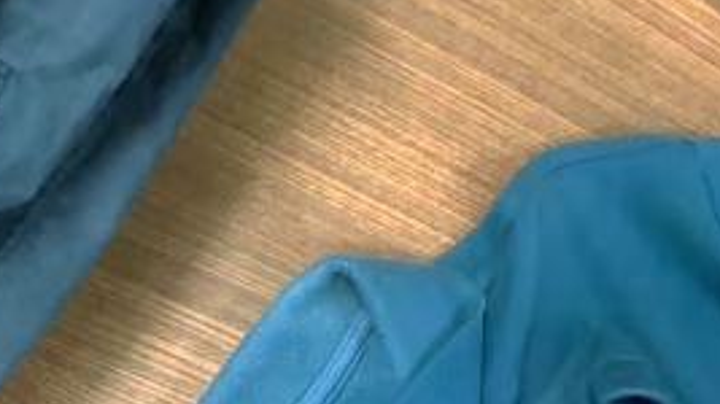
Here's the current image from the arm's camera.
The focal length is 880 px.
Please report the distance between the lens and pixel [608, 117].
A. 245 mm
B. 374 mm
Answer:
B.
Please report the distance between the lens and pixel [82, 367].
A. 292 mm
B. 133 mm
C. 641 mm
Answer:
A.
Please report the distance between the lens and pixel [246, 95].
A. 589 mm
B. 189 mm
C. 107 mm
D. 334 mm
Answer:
D.
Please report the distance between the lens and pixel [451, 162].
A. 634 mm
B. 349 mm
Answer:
B.
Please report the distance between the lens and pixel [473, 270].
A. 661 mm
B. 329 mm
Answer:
B.
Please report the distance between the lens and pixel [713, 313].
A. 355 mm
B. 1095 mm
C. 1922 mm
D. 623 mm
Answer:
A.
